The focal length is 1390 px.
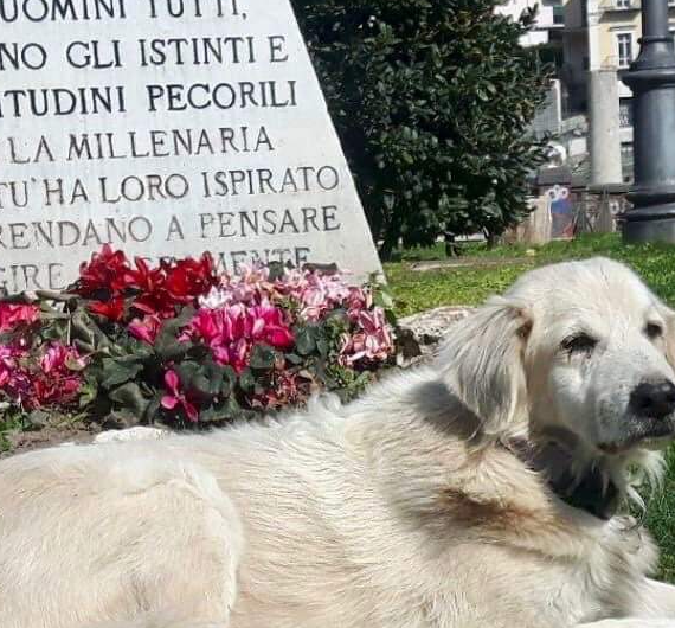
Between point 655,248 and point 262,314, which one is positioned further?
point 655,248

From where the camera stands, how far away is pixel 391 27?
15679 mm

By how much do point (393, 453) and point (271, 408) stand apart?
2777mm

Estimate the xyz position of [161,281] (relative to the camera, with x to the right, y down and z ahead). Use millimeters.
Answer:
(-932, -173, 7380)

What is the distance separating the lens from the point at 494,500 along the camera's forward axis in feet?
12.5

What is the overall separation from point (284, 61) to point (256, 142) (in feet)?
1.94

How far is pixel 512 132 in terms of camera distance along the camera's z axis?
50.9 feet

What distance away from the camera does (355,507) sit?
12.9ft

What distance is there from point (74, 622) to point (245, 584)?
0.49 m

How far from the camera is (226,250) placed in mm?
8887

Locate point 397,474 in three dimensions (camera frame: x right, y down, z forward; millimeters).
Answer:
(169, 454, 3941)

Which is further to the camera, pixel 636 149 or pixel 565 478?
pixel 636 149

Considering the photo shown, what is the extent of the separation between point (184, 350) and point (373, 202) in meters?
9.20

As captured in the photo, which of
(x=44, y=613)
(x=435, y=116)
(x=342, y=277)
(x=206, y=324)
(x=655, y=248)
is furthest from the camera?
(x=435, y=116)

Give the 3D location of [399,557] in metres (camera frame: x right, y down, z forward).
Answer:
(0.17, 0.67, 3.83)

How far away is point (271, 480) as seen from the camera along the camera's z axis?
398cm

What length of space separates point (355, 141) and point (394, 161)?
25.8 inches

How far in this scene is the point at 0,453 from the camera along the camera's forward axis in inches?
252

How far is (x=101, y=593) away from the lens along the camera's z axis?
358 centimetres

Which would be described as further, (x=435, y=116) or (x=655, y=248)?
(x=435, y=116)

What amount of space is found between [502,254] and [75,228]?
6.17 metres

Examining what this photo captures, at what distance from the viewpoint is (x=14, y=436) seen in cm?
661

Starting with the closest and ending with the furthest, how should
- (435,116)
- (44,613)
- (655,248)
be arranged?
(44,613) < (655,248) < (435,116)
